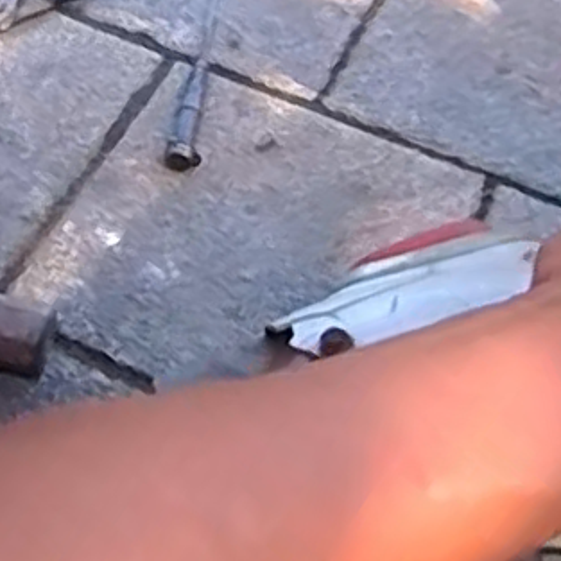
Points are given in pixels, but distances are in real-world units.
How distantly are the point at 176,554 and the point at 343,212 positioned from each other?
481 millimetres

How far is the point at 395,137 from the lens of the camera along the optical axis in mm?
718

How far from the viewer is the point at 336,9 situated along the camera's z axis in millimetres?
777

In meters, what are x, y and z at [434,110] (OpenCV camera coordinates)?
(0.112, -0.125, 0.736)

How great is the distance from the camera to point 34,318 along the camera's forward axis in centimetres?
57.7

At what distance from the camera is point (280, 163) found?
27.33 inches

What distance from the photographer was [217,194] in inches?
26.66

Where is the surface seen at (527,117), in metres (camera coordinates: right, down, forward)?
(0.180, -0.120, 0.743)

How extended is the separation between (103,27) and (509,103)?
0.31 metres

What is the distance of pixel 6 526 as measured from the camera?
21.5 cm

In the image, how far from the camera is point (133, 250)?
0.65 metres

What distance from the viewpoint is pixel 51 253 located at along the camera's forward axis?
25.11 inches

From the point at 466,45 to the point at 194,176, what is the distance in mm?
247

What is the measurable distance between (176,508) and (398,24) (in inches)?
24.21

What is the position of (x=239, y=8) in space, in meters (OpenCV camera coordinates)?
(-0.031, -0.212, 0.765)

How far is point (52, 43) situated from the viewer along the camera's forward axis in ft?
2.38
